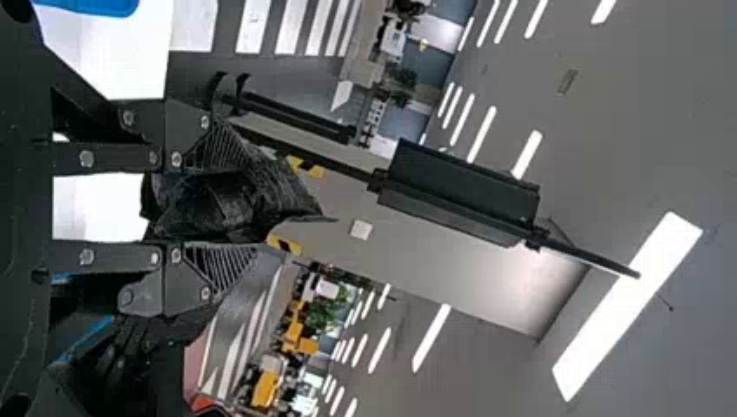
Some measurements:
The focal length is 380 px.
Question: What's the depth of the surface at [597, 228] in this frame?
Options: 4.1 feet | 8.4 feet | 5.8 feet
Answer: 8.4 feet

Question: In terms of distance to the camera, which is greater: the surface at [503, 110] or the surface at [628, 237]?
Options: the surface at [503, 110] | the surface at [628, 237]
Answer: the surface at [503, 110]

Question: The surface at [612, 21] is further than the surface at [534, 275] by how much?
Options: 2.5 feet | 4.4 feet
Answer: 2.5 feet

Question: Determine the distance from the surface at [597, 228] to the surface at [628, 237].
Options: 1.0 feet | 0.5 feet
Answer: 1.0 feet

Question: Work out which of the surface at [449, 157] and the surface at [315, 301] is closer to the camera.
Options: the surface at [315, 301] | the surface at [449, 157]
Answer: the surface at [449, 157]

